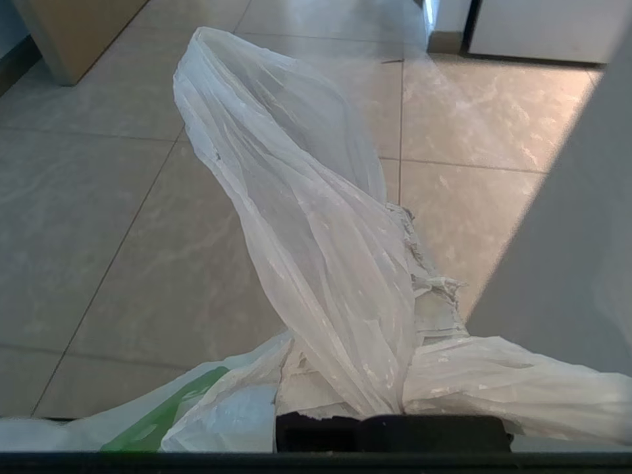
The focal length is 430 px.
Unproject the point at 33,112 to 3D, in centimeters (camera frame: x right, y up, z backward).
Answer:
(-82.7, 36.3, -126.8)

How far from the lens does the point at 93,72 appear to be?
55.03 inches

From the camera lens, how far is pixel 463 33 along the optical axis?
1.401m

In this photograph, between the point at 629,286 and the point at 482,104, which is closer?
the point at 629,286

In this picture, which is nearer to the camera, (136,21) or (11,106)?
(11,106)

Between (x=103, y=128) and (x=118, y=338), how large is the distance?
0.677m

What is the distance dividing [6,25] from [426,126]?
131.7 centimetres

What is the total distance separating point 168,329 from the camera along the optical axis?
0.825 metres

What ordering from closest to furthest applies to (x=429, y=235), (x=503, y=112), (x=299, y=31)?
1. (x=429, y=235)
2. (x=503, y=112)
3. (x=299, y=31)

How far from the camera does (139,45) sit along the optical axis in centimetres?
150.9

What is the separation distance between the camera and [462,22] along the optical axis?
137.8 centimetres

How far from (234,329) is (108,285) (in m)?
0.292

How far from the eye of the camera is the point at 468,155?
1.120 meters

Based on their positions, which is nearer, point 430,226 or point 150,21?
point 430,226

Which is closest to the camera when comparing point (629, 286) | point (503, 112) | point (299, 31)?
point (629, 286)

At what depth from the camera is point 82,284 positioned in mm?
895

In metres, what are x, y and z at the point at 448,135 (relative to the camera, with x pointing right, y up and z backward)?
(0.371, 0.284, -1.178)

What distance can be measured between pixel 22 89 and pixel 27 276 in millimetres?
764

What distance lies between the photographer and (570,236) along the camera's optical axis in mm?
280

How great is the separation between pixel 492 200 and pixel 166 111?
3.079 ft

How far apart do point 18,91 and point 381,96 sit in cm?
112.0

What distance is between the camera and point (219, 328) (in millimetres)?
825

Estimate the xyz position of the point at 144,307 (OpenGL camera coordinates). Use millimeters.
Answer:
(-340, -141, -856)
